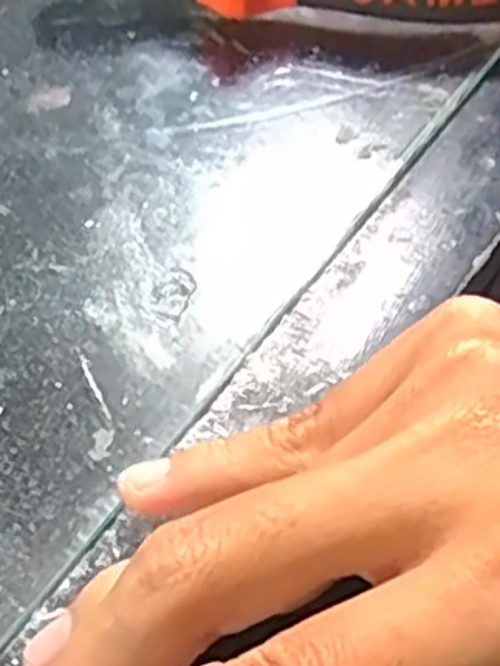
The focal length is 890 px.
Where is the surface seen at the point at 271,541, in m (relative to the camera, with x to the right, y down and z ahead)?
(0.003, 0.028, 0.120)

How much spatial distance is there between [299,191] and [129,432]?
0.08m

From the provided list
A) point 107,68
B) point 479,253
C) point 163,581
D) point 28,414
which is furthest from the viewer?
point 107,68

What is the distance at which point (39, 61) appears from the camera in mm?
261

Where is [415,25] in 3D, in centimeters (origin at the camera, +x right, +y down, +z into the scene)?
(4.6, -8.5, 25.8)

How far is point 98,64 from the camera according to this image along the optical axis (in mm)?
259

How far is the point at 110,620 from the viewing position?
12.1 centimetres

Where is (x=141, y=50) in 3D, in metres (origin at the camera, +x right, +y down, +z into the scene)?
(-0.031, -0.081, 0.261)

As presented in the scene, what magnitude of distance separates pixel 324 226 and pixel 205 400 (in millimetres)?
58

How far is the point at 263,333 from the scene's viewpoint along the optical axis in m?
0.22

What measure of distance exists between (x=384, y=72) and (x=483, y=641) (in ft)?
0.62

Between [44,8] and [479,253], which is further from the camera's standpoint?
[44,8]

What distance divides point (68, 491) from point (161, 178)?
89 mm

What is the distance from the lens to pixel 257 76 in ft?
0.85

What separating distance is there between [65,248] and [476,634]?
15.7 centimetres

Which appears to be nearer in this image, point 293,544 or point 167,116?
point 293,544

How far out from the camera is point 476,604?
0.11 meters

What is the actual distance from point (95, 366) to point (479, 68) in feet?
0.46

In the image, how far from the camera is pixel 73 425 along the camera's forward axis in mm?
209

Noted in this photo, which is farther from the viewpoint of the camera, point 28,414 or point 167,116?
point 167,116

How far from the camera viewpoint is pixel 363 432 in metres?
0.14

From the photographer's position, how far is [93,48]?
26.2cm

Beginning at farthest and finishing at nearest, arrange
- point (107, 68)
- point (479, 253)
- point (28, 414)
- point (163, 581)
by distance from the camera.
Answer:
point (107, 68), point (479, 253), point (28, 414), point (163, 581)
